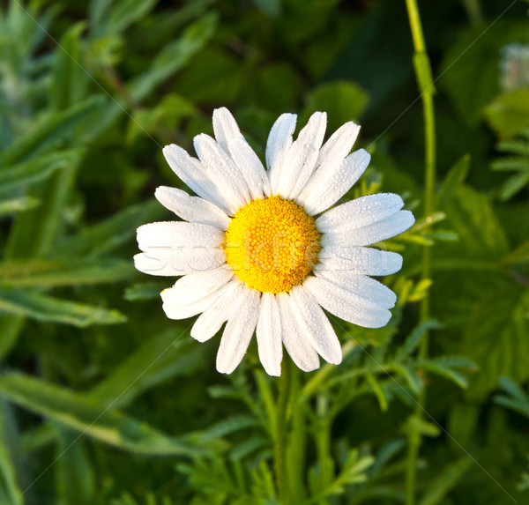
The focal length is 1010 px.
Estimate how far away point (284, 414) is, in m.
0.175
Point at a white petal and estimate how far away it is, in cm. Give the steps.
Location: (371, 232)
Edges: (322, 244), (414, 219)
Size in the image = sqrt((414 - 322)**2 + (244 - 219)**2) = 95 px
Physical size ~ 1.6 cm
Depth = focal length * physical size / size in the image = 1010 * 1.6 / 95 = 17.0 cm
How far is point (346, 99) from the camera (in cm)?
24.8
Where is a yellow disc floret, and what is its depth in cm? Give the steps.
Location: (271, 244)
Edges: (270, 196), (274, 293)
Size in the image = sqrt((274 - 270)**2 + (293 - 196)**2) = 97 px
Physical size ~ 1.6 cm
Depth = focal length * physical size / size in the image = 1010 * 1.6 / 97 = 16.7 cm
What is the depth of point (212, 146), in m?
0.171
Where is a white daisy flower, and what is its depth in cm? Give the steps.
Location: (274, 241)
Edges: (158, 188), (393, 301)
Size in the image = sqrt((393 - 158)**2 + (301 - 188)**2) = 261 px
Physical size ~ 4.4 cm
Depth = focal length * physical size / size in the image = 1010 * 4.4 / 261 = 17.0 cm
